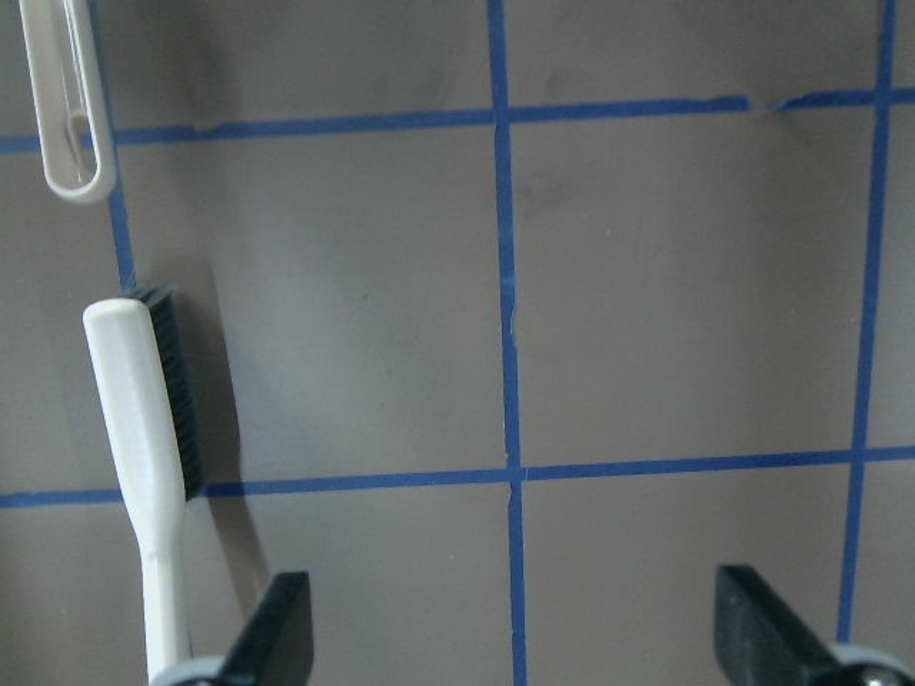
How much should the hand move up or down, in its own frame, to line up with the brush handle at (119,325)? up 4.8 cm
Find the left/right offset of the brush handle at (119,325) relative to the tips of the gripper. left 20.6 cm
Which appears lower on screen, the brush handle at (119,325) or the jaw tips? the jaw tips
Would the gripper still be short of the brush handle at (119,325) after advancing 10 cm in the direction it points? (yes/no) yes
